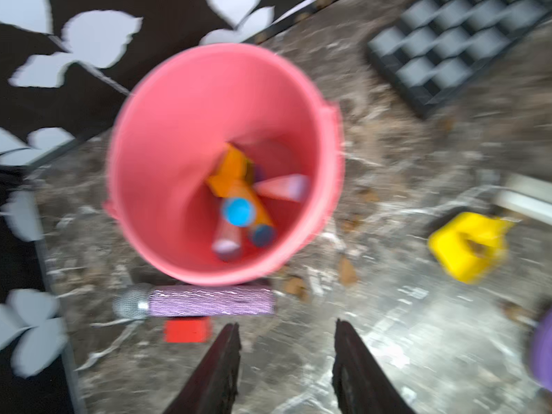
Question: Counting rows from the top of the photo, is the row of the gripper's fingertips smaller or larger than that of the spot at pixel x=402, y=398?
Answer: smaller

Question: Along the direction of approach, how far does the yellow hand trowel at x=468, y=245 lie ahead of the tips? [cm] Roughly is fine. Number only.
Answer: 20

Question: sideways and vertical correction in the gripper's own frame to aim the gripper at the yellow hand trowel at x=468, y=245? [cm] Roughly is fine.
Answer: right by 26, down by 11

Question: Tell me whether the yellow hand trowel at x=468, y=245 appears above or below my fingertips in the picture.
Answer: above

